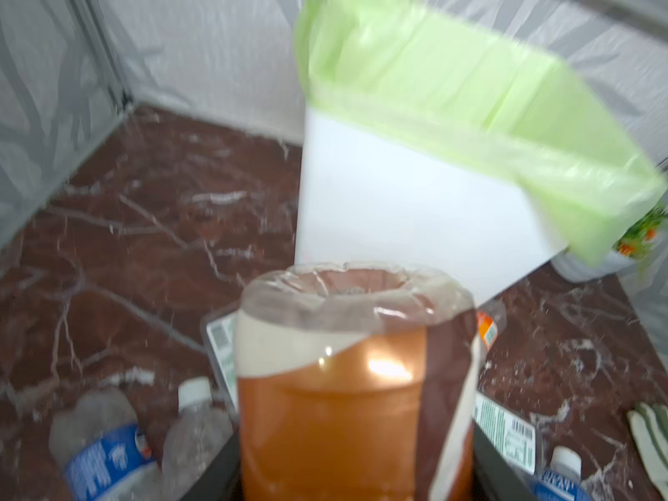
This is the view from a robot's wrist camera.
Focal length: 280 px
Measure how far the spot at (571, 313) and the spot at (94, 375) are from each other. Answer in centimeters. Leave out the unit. 76.1
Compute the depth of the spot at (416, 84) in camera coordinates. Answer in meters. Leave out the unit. 0.355
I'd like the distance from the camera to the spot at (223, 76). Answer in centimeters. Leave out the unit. 58.4
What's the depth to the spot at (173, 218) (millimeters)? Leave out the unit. 475
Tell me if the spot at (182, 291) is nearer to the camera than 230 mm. no
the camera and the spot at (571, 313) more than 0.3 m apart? yes
